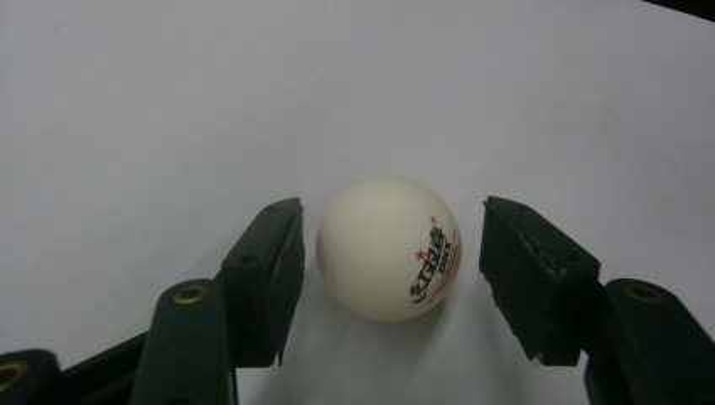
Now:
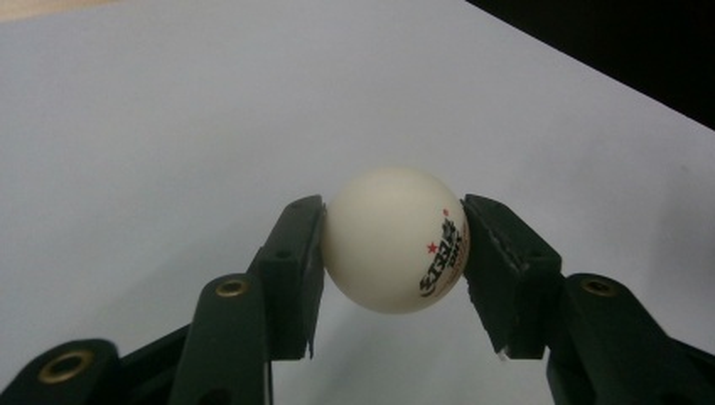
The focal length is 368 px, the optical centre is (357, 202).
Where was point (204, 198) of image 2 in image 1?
[7, 263]
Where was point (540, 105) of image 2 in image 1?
[528, 42]
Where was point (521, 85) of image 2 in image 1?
[500, 20]
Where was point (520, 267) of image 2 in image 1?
on the gripper
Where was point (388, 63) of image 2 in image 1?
[315, 18]
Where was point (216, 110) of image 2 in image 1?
[53, 119]
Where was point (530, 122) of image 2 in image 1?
[517, 66]
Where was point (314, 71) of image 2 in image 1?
[209, 44]
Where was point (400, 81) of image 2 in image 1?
[332, 39]
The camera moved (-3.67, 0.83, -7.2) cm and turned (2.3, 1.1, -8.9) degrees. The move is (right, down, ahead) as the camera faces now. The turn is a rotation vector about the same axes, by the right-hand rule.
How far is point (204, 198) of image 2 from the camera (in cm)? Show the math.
Match in image 1: (7, 263)
Lens distortion: small
Corrected for the turn = (7, 263) rotated by (-2.3, -1.1, 8.9) degrees = (-15, 223)
Disparity in x = -15 - 204 = -219 px
Pixels from centre = -15 - 357 = -372 px
Depth = (focal length · move right - pixels from centre · move ahead) / disparity = (368 · (-3.67) - (-372) · (-7.2)) / (-219) = (-1350.56 - 2678.4) / (-219) = -4028.96 / (-219) = 18.4 cm
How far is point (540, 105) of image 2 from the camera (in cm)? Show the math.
Match in image 1: (528, 42)
Lens distortion: small
Corrected for the turn = (528, 42) rotated by (-2.3, -1.1, 8.9) degrees = (538, 88)
Disparity in y = 88 - 105 = -17 px
Pixels from centre = 88 - 202 = -114 px
Depth = (focal length · move down - pixels from centre · move ahead) / disparity = (368 · 0.83 - (-114) · (-7.2)) / (-17) = (305.44 - 820.8) / (-17) = -515.36 / (-17) = 30.3 cm
